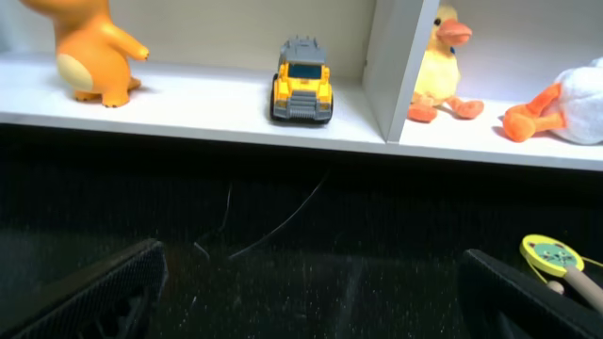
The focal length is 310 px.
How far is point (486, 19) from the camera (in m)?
0.368
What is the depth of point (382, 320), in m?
0.241
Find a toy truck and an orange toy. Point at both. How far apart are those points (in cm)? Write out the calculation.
Toy truck: pixel (302, 90), depth ~ 28.1 cm
Orange toy: pixel (95, 46), depth ~ 28.4 cm
Offset across the image ~ 19.9 cm
Depth offset = 28.4 - 28.1 = 0.3 cm
Distance = sqrt(offset across the image**2 + depth offset**2) = sqrt(19.9**2 + 0.3**2) = 19.9 cm
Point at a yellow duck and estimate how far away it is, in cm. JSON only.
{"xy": [438, 78], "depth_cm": 34.2}
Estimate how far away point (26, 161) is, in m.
0.387
